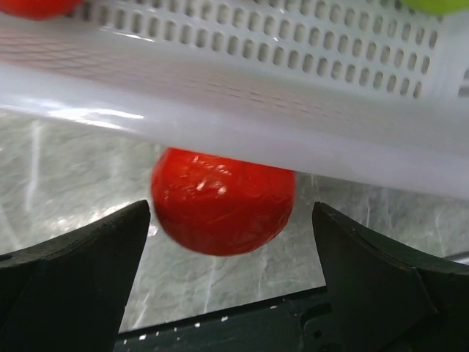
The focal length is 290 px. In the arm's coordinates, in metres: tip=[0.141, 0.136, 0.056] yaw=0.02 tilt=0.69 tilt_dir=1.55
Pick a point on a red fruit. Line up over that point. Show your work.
Red fruit: at (220, 205)
Where the gripper would land: (229, 210)
Gap right in the image ~ -0.004 m
Gap up in the image ~ 0.010 m
Image right, in the arm's axes = (cos(yaw), sin(yaw)) = (cos(0.02), sin(0.02)) = (1.000, 0.020)
Image up, in the arm's axes = (-sin(yaw), cos(yaw)) = (-0.020, 1.000)
Move = gap right * image right + gap up * image up = -0.004 * (1.000, 0.020) + 0.010 * (-0.020, 1.000) = (-0.004, 0.010) m
Goal = tip + move = (0.141, 0.136) + (-0.004, 0.010) = (0.137, 0.146) m
Length of the move = sqrt((-0.004)**2 + 0.010**2) = 0.011 m
Lined up to begin with (within 0.02 m)? 0.011 < 0.02, so yes
